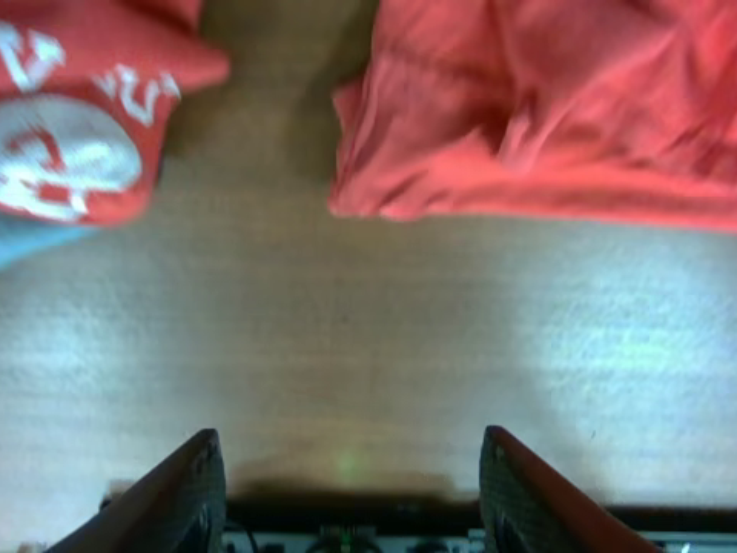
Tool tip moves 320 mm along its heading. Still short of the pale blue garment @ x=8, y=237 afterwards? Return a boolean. false
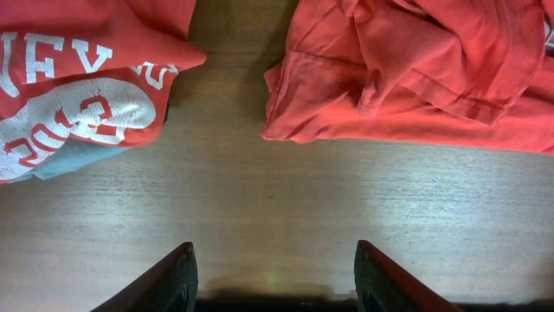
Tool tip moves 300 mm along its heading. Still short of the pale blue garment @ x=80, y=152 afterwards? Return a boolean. false
